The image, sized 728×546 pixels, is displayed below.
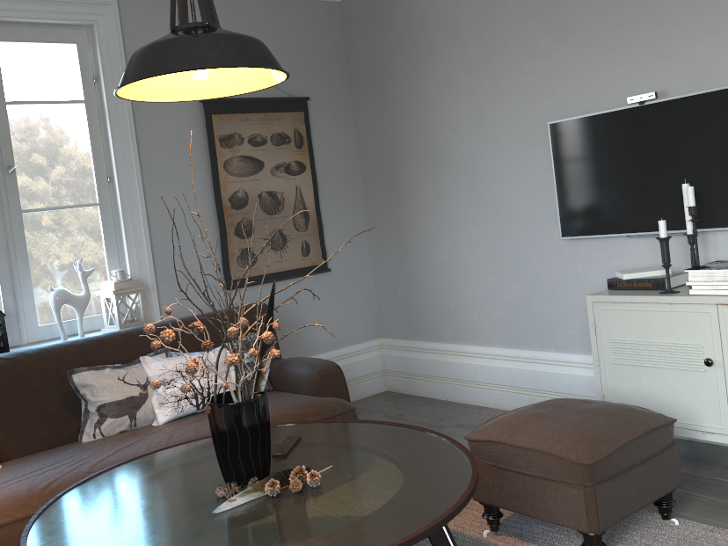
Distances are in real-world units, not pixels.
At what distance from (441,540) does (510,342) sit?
2.34m

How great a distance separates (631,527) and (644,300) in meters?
0.90

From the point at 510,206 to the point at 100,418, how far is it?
2414 mm

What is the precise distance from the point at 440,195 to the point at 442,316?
0.75 metres

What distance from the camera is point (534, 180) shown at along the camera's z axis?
4.20 meters

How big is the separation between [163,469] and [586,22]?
2.85 metres

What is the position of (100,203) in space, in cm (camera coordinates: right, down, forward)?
(-143, -38, 418)

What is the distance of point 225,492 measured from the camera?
220cm

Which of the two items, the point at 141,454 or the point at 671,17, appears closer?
the point at 141,454

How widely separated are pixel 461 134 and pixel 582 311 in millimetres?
1239

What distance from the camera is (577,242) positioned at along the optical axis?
4055 mm

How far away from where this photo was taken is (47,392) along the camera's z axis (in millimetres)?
3337

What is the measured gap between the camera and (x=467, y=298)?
4707 millimetres

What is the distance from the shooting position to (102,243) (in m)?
4.19

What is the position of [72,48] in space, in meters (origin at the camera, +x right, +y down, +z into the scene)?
(-1.57, -1.20, 4.09)

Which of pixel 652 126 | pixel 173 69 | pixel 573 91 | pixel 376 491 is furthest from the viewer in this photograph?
pixel 573 91

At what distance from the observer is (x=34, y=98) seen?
3964mm

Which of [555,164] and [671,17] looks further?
[555,164]

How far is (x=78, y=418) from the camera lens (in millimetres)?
3399

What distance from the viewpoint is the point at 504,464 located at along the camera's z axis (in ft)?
9.00

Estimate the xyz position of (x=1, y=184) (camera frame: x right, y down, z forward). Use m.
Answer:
(-1.83, -0.45, 3.84)

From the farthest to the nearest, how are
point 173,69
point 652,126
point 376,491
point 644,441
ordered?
1. point 652,126
2. point 644,441
3. point 376,491
4. point 173,69

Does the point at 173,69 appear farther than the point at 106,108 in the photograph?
No
